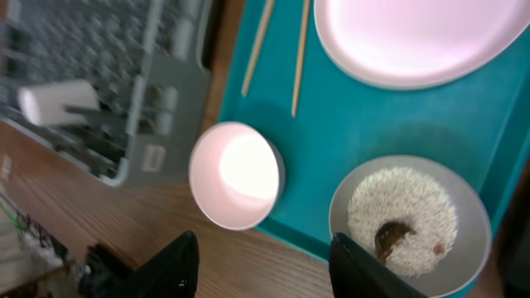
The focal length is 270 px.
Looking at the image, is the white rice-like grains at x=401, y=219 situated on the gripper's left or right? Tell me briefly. Hmm, right.
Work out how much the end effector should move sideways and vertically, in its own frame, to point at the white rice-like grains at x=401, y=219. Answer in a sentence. You'd move 130 millimeters to the right and 95 millimeters down.
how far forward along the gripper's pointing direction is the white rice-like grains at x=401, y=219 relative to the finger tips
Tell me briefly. 131 millimeters from the fingertips.
